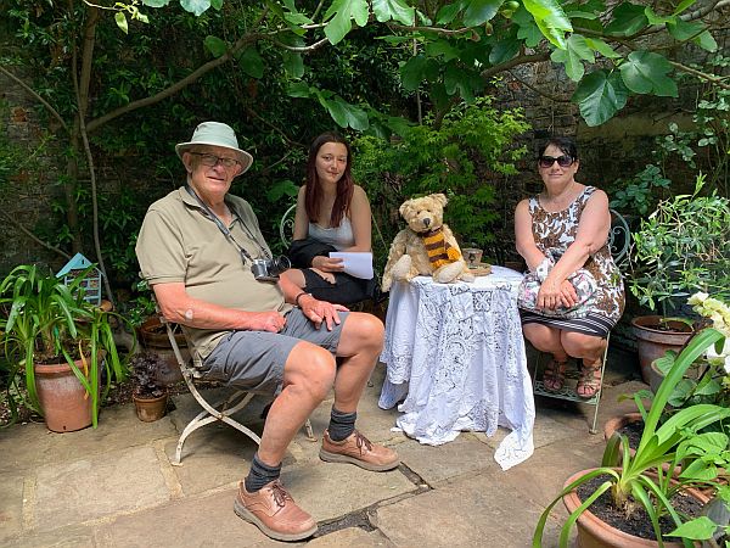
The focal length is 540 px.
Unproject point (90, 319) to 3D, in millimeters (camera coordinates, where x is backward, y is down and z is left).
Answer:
(-2529, 215, 1294)

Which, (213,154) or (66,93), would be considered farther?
(66,93)

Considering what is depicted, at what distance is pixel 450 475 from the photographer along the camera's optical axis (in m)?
2.15

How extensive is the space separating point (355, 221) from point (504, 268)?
847 mm

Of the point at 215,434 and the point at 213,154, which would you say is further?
the point at 215,434

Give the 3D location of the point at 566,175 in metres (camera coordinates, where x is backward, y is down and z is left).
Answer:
(-2.60, -0.47, -0.98)

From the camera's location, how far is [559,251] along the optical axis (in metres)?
2.64

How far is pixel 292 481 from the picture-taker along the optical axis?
2.09 m

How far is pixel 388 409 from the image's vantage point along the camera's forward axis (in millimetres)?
2750

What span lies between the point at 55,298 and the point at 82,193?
1.30 meters

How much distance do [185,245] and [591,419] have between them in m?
2.06

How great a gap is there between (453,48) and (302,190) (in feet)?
3.34

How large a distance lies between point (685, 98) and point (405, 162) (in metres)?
1.70

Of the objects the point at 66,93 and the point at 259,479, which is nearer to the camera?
the point at 259,479

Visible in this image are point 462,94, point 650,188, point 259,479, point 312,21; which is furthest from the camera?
point 650,188

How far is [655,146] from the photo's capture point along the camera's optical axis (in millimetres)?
3387

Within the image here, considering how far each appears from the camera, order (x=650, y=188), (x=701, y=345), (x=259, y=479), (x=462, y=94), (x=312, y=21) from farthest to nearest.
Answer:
(x=650, y=188) → (x=462, y=94) → (x=312, y=21) → (x=259, y=479) → (x=701, y=345)

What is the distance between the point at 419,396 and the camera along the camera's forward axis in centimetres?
250

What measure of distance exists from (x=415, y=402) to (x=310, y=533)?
2.93 feet

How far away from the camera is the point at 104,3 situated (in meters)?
3.12

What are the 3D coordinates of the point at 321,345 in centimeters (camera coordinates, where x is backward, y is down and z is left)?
(-216, 29, 17)

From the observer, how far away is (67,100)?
338 centimetres

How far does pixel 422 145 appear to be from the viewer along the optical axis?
3.15 meters
